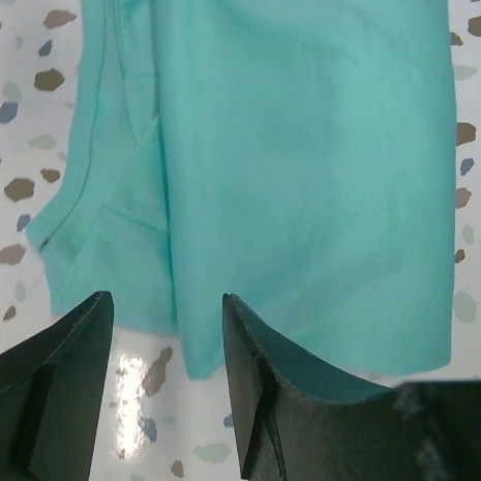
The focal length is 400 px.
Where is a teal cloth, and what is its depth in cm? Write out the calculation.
Position in the image: (263, 140)
Opposite edges: (63, 181), (454, 181)
Apparent size = 454 - 63 = 391 px
Actual size ≈ 21.6 cm
Distance from the camera = focal length * actual size / apparent size = 400 * 21.6 / 391 = 22.1 cm
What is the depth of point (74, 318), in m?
0.114
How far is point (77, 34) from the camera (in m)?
0.253
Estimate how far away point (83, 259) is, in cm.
22.6
